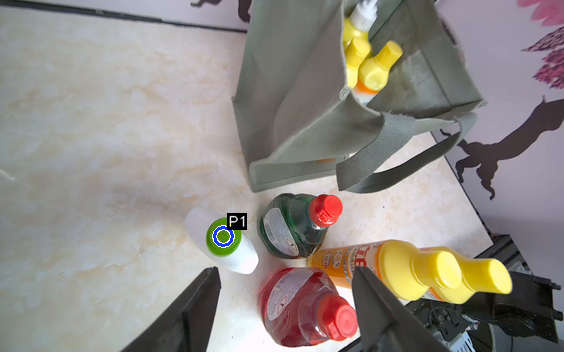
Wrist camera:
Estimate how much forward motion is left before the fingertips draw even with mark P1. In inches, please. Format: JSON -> {"value_in": 2.1}
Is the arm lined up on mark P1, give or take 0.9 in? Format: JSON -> {"value": false}
